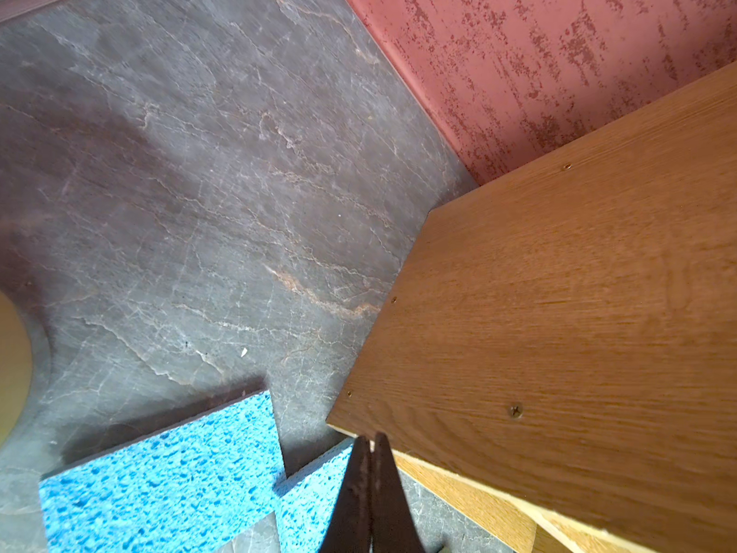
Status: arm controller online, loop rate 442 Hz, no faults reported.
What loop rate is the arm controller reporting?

The arm controller is reporting a loop rate of 442 Hz.

Is the blue sponges @ (161,489) farther from the camera than the point at (602,399), or is it the other way around?

blue sponges @ (161,489)

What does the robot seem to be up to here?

Possibly handling blue sponge-like blocks

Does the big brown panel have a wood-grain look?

Yes, wood grain runs across the brown panel.

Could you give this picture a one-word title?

Countertop

Tell me by how much the point at (477,203) is farther from the camera than the point at (89,535). [inches] Digits only.

6.1

